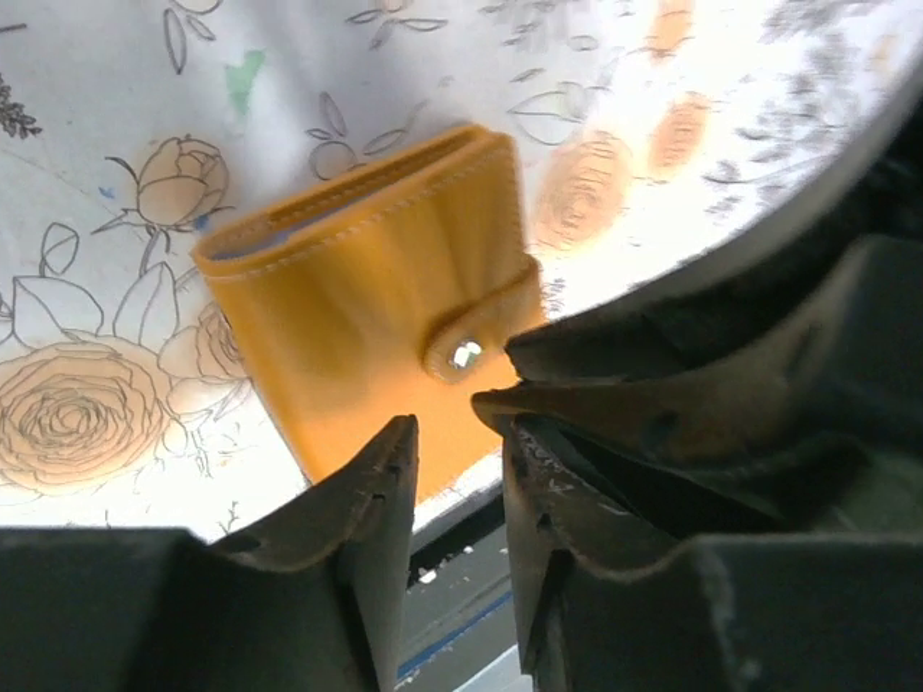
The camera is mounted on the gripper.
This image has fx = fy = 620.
(1) In the approach direction, what's the distance between the fingertips and the card holder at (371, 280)? Give it in inches.
Solution: approx. 0.8 inches
(2) Would the gripper have to move left or right to meet the card holder?
Solution: left
